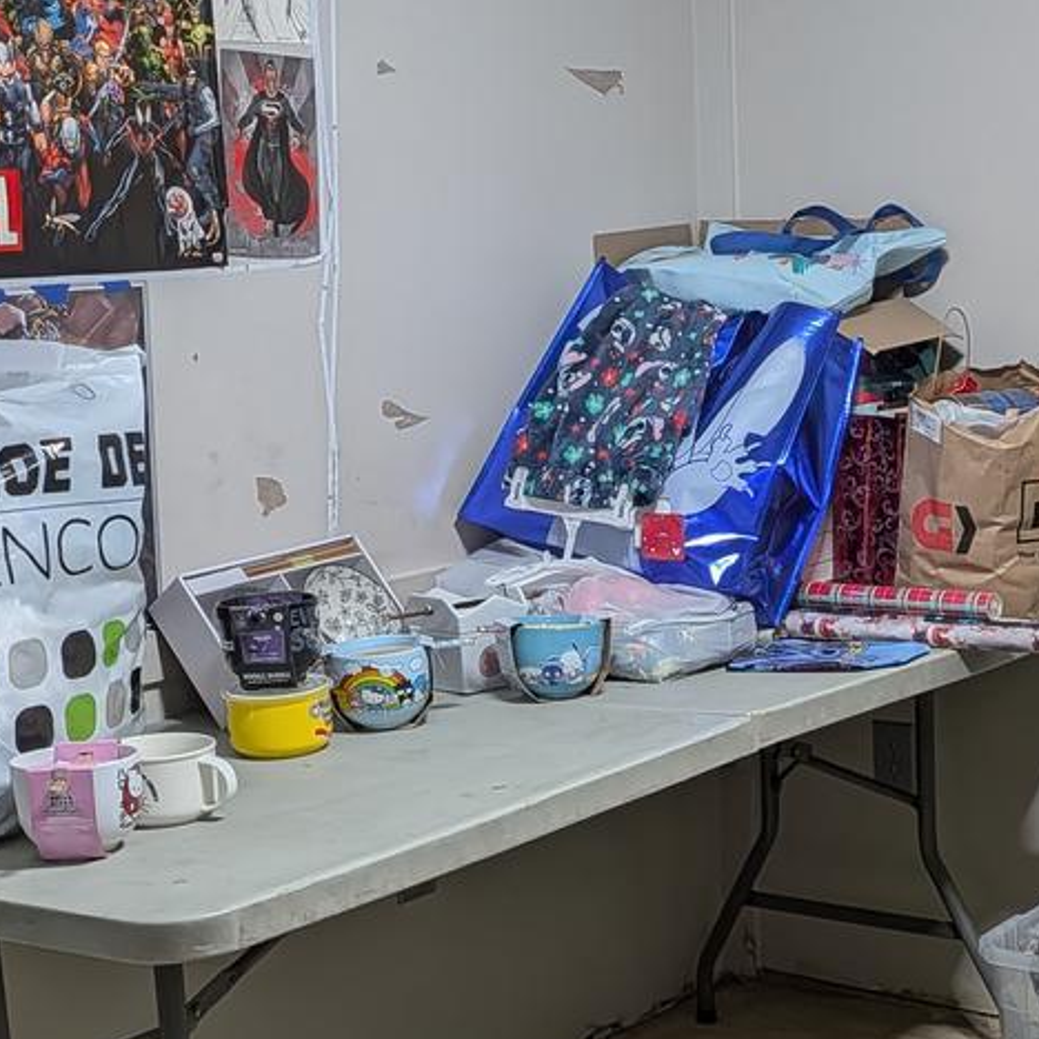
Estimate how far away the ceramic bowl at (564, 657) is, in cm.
310.7
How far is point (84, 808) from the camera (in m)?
2.478
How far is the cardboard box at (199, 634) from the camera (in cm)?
315.7
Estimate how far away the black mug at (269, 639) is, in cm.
286.1
